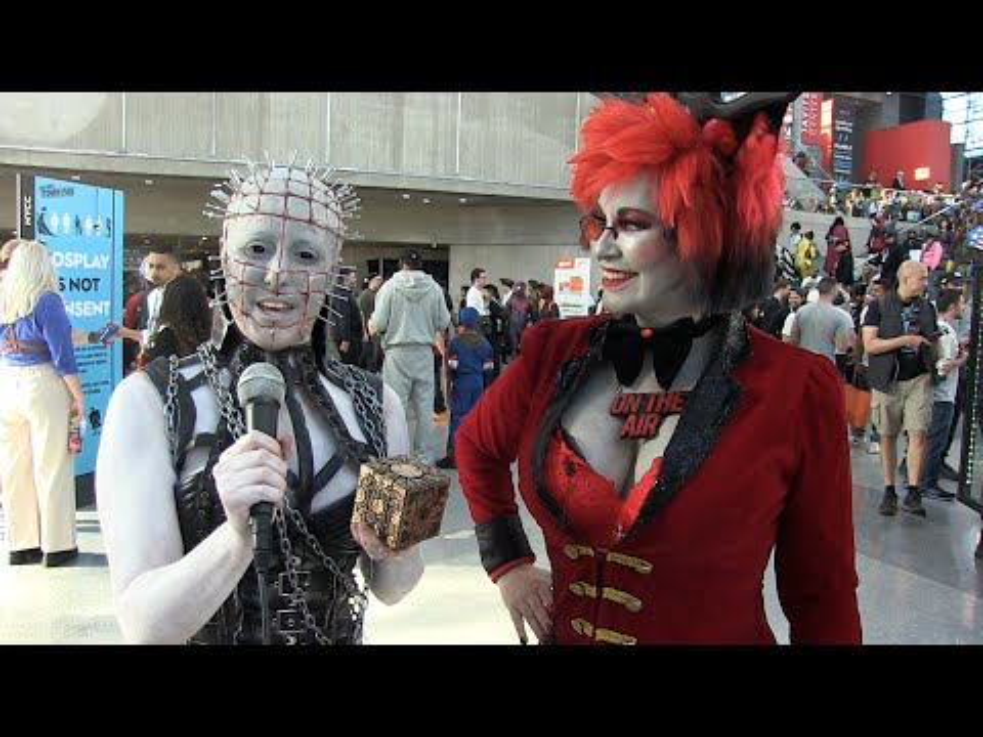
**I need the width of the arm cuff at (502, 543).
Options: 0.03 m | 0.05 m | 0.11 m | 0.07 m**
0.07 m

**How far apart are the black bow tie at (652, 340) and the microphone at (265, 420) in real space, point to point?
Options: 0.24 m | 0.47 m | 0.13 m | 0.07 m**
0.47 m

**I wonder which is bigger, the black bow tie at (652, 340) or the microphone at (265, 420).
Options: the microphone | the black bow tie**
the microphone

